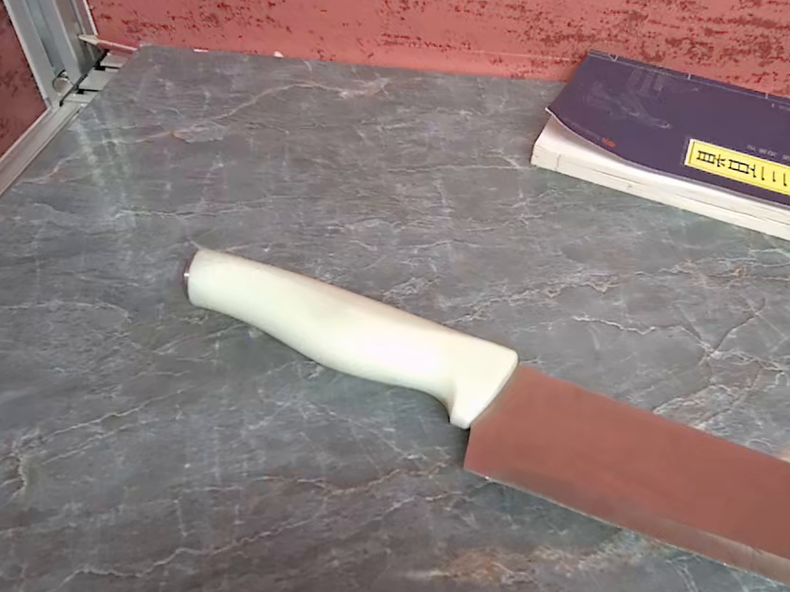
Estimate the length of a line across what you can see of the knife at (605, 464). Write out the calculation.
Real size ≈ 4.2 cm
Edges: (586, 514), (629, 405)
Size in the image = sqrt((629 - 586)^2 + (514 - 405)^2) = 117 px
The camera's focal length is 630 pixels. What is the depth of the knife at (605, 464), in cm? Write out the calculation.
Distance = focal length * real size / size in the image = 630 * 4.2 / 117 = 22.6 cm
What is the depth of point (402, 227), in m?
0.306
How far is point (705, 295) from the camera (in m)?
0.287
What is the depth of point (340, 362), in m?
0.234
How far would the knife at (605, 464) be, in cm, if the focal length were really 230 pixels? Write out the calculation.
Distance = focal length * real size / size in the image = 230 * 4.2 / 117 = 8.3 cm
